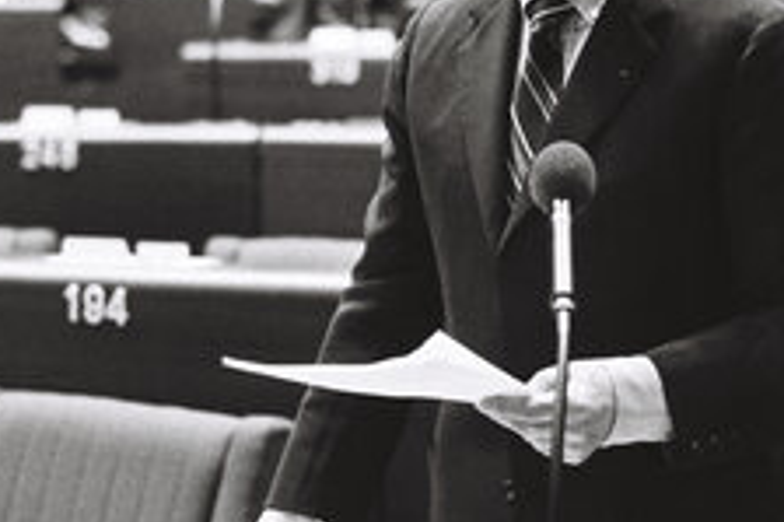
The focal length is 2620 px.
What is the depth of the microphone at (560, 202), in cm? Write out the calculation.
Opposite edges: (583, 148), (552, 306)
Physical span parallel to the image plane ≈ 11.7 cm
Span in the image = √((583 − 552)² + (306 − 148)²) = 161 px
Depth = focal length × physical span / span in the image = 2620 × 11.7 / 161 = 190.4 cm
